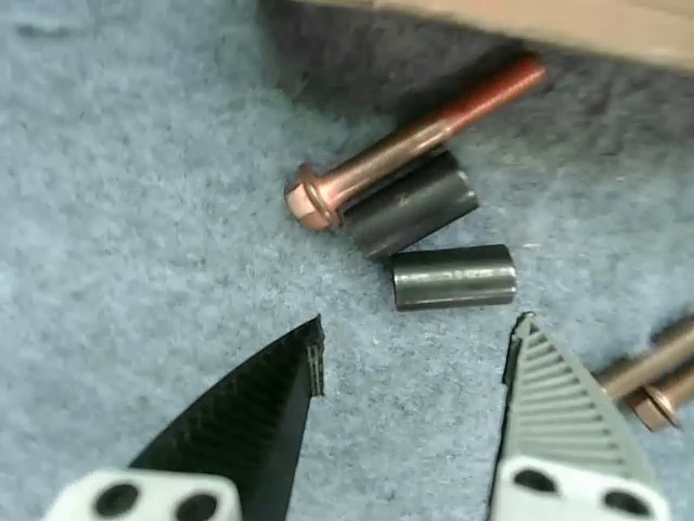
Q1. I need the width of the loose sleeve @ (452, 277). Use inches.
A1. Just about 0.7 inches.

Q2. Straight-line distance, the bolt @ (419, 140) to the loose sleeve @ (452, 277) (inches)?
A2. Estimated: 1.6 inches.

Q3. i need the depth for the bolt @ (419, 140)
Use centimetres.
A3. It's about 12.9 centimetres away.

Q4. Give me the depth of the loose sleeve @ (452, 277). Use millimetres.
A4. 141 millimetres.

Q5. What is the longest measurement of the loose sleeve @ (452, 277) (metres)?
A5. That's around 0.034 metres.

